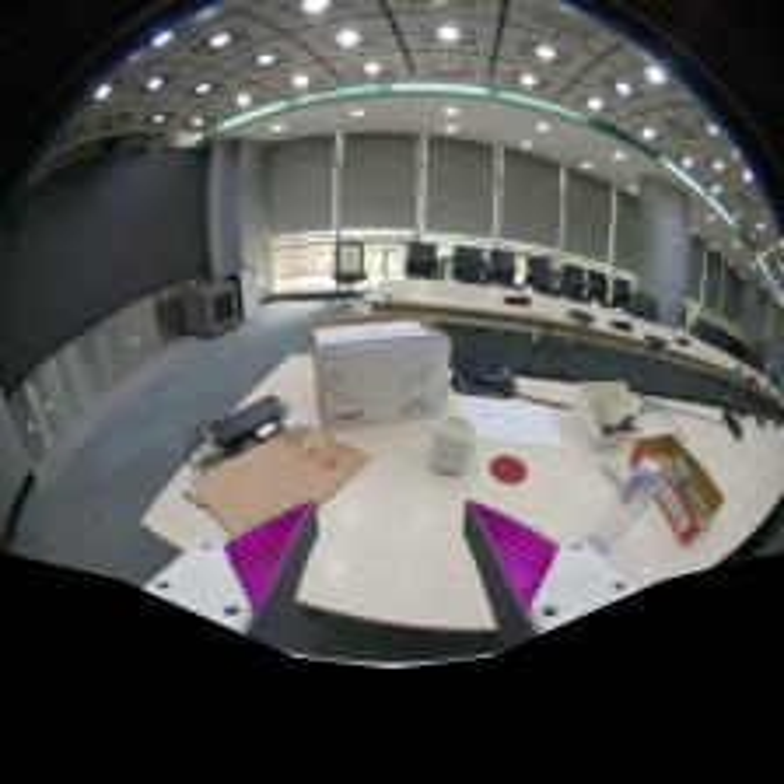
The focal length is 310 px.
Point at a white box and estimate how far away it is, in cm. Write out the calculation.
Location: (379, 369)
Opposite edges: (315, 380), (444, 367)
Size in the image = sqrt((444 - 315)**2 + (380 - 367)**2) = 130 px
Actual size ~ 30.5 cm
Distance from the camera = focal length * actual size / size in the image = 310 * 30.5 / 130 = 72.7 cm
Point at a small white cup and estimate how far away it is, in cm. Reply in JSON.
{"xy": [453, 446], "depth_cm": 58.9}
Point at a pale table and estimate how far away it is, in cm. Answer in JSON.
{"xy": [386, 526], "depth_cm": 51.1}
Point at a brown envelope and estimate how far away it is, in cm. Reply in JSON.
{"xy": [274, 477], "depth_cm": 59.4}
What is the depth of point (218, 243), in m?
3.547
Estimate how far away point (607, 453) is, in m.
0.670
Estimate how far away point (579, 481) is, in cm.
59.5
